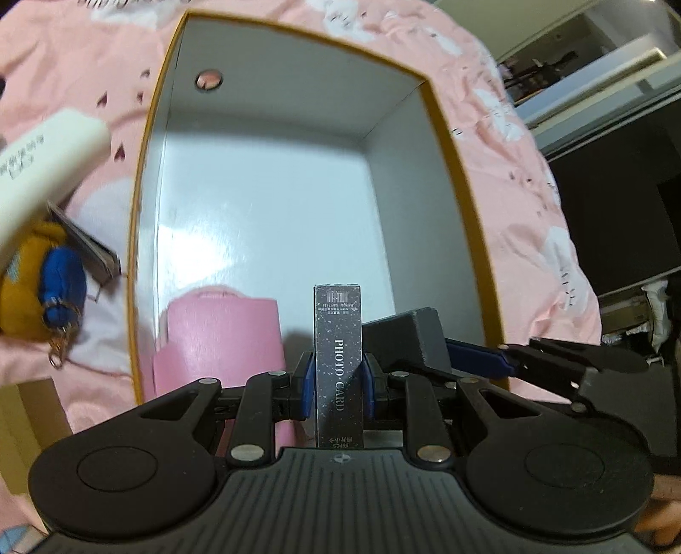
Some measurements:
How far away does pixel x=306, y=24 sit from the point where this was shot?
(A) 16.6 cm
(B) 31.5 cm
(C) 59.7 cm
B
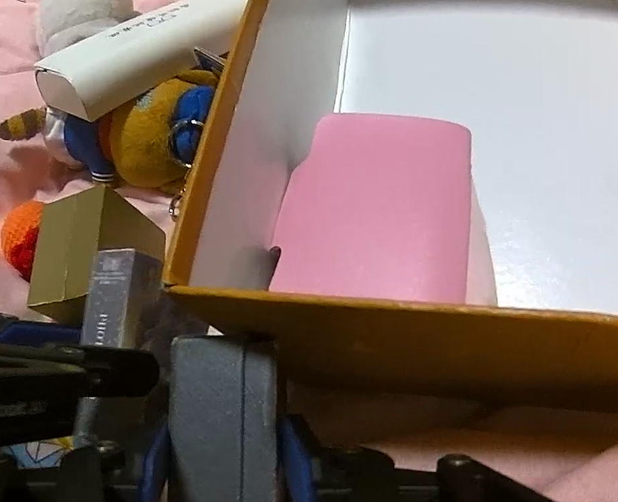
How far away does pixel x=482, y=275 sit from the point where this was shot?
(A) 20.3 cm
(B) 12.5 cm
A
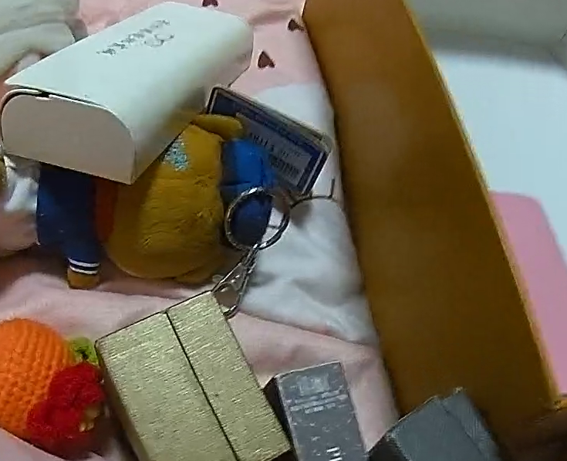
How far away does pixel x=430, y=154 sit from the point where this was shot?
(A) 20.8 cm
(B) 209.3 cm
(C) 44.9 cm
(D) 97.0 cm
A
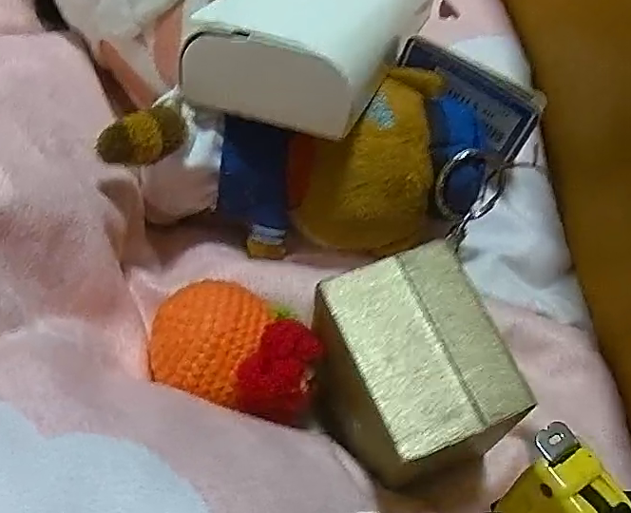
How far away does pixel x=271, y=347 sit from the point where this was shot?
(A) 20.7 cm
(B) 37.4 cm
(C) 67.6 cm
A
